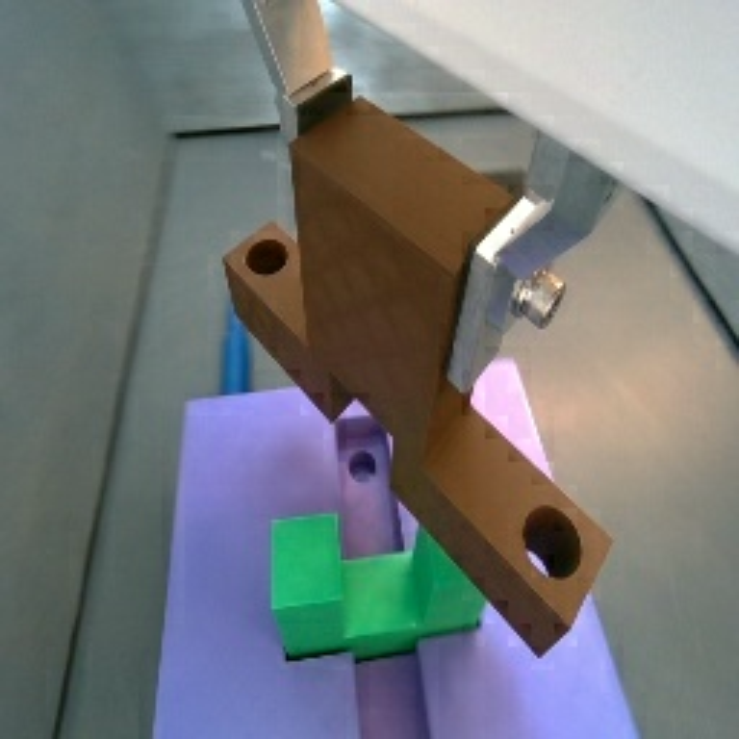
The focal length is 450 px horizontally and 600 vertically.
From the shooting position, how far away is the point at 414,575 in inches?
9.35

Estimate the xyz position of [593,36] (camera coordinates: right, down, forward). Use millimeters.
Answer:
(31, -33, 59)

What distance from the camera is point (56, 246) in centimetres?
36.6

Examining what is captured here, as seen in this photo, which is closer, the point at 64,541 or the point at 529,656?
the point at 529,656

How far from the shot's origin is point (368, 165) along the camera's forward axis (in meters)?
0.132

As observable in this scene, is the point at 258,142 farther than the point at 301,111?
Yes

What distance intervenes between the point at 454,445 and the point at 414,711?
128mm

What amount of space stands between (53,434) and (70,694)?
12.7 centimetres

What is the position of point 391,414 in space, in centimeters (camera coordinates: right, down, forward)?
(1.1, 1.1, 16.4)

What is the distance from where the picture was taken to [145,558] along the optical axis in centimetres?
30.8

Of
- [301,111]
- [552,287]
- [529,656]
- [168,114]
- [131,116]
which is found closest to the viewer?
[552,287]

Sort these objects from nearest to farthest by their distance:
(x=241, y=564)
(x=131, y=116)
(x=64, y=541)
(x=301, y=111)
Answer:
(x=301, y=111) → (x=241, y=564) → (x=64, y=541) → (x=131, y=116)

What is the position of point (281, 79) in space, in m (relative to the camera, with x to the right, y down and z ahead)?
(-0.024, -0.066, 0.134)

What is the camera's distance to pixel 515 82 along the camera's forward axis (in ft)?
0.225

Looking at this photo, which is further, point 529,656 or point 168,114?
point 168,114

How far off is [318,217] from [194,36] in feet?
1.699

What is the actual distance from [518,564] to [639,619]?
0.201m

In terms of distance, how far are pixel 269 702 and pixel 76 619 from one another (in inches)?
5.97

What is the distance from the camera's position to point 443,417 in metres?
0.160

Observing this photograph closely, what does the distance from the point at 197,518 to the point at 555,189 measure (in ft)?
0.781

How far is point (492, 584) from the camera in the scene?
0.164 m

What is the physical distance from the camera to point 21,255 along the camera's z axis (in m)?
0.338

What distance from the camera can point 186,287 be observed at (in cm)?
43.5
